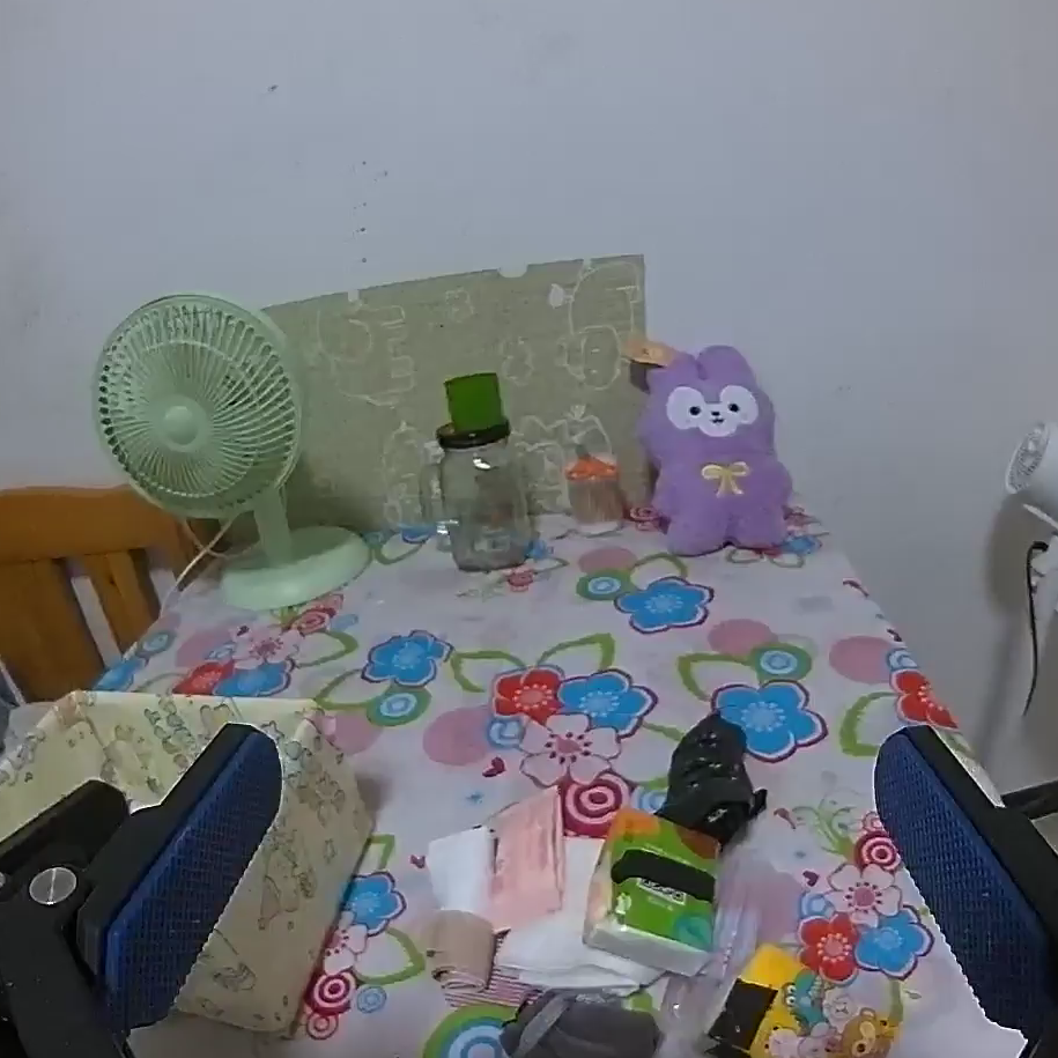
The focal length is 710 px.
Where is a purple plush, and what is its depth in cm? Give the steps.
Pixel: (709, 421)
Endpoints: (654, 465), (773, 440)
Apparent size = sqrt((773 - 654)^2 + (465 - 440)^2) = 122 px
Real size ≈ 12.0 cm
Distance from the camera = focal length * real size / apparent size = 710 * 12.0 / 122 = 69.8 cm
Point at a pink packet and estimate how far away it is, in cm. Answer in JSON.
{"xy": [529, 838], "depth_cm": 34.3}
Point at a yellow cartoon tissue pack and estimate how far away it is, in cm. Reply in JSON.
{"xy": [812, 1042], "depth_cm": 20.6}
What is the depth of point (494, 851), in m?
0.35
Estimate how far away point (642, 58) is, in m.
0.62
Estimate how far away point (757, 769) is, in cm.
39.7
